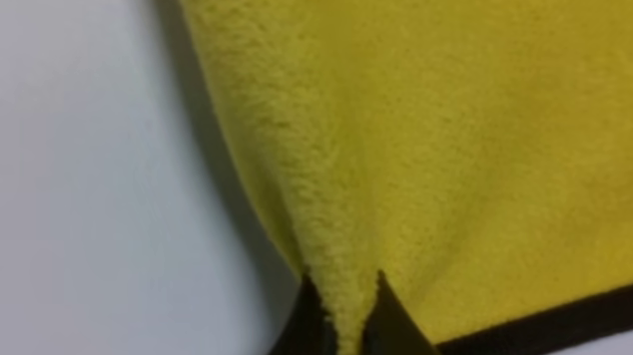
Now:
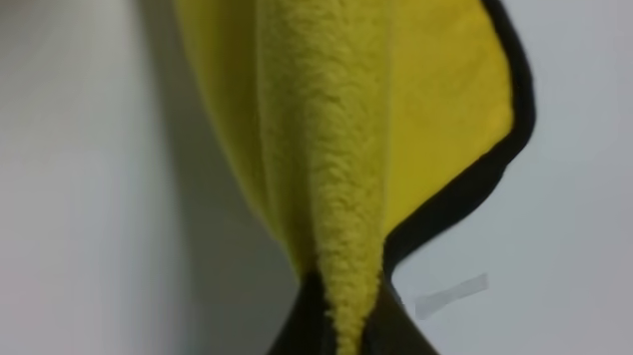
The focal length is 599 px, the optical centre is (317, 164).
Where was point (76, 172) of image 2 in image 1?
out of view
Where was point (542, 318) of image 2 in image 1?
out of view
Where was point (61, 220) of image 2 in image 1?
out of view
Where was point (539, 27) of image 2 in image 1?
out of view
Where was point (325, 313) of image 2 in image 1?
on the gripper
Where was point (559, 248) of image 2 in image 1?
out of view
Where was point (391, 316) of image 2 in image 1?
on the gripper
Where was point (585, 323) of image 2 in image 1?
out of view
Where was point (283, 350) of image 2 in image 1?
on the gripper
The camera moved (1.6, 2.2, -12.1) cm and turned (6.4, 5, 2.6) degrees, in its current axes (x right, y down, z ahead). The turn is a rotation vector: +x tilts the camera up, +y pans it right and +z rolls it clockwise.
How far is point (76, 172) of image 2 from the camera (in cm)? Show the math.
Match in image 1: out of view, so can't triangulate
Depth by eye ~ 20.4 cm
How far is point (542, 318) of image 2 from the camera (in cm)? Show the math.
Match in image 1: out of view, so can't triangulate
Depth by eye ~ 27.1 cm
